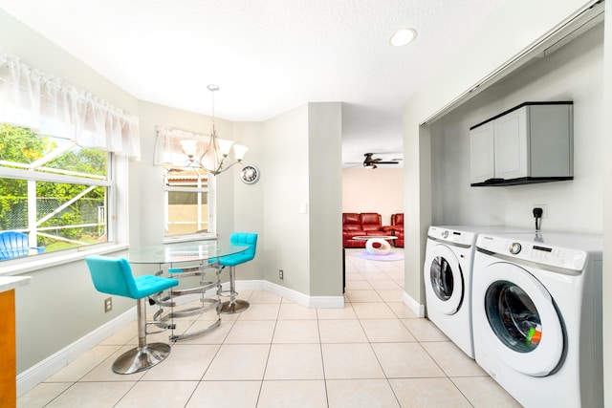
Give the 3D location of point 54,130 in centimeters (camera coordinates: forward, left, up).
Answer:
(179, 188, 55)

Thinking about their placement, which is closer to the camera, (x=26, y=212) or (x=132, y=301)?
(x=26, y=212)

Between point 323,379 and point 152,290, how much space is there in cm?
141

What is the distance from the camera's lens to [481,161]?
222cm

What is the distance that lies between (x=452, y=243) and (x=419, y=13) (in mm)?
1685

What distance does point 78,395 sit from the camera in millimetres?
1557

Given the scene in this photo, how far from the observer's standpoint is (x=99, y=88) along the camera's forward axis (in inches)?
88.5

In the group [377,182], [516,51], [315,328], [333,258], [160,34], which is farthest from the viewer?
[377,182]

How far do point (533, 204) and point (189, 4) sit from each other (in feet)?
9.64

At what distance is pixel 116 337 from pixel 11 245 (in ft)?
3.80

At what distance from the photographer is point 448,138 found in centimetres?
286

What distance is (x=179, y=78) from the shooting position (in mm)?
2309

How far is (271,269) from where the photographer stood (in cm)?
338

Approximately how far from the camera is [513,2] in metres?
1.36

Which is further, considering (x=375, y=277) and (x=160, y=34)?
(x=375, y=277)

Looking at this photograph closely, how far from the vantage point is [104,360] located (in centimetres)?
190

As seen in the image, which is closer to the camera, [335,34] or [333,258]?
[335,34]

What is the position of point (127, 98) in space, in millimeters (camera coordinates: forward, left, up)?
(2594, 1934, 1141)

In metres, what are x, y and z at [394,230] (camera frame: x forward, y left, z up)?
(7.14, -2.64, -0.80)

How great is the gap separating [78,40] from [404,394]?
340 centimetres

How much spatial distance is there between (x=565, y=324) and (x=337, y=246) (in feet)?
6.46

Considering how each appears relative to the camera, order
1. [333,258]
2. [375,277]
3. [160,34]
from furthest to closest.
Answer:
[375,277] → [333,258] → [160,34]

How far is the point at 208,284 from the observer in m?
2.58
